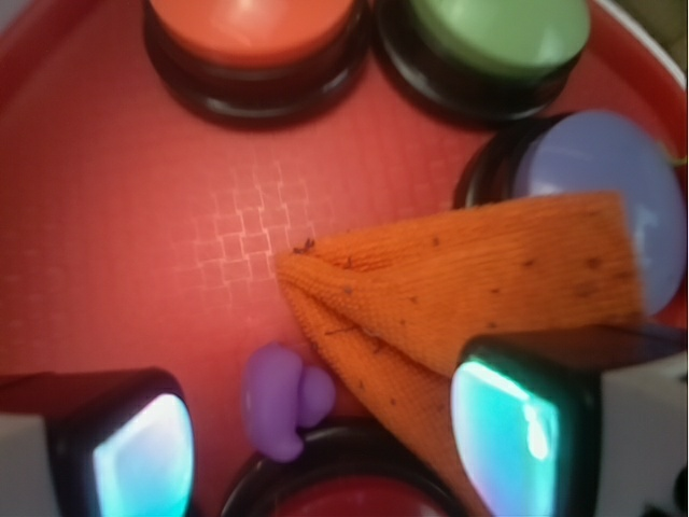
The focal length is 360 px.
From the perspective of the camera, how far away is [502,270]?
89 mm

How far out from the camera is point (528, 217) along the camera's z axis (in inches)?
3.59

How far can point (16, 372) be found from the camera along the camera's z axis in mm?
115

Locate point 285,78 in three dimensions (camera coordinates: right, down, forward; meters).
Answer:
(-0.013, -0.060, 0.112)

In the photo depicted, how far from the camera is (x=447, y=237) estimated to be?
0.10 m

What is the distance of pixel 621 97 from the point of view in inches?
5.92

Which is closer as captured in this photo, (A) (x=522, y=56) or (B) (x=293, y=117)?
(A) (x=522, y=56)

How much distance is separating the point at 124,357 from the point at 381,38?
5.80 inches

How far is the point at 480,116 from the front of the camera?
132 millimetres

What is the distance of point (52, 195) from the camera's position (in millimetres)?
124

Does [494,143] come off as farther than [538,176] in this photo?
Yes

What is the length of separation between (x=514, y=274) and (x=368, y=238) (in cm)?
4.1

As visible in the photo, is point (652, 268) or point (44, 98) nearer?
point (652, 268)

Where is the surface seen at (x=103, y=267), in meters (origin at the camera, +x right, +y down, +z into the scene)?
(-0.079, 0.001, 0.122)

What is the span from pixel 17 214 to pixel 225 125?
0.275 ft

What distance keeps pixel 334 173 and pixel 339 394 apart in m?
0.08

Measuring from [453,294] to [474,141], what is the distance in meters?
0.08

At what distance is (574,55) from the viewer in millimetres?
110

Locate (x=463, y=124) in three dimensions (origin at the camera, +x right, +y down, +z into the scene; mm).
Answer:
(54, -55, 138)

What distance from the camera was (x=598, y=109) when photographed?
0.485ft

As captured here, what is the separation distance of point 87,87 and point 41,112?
0.02 meters
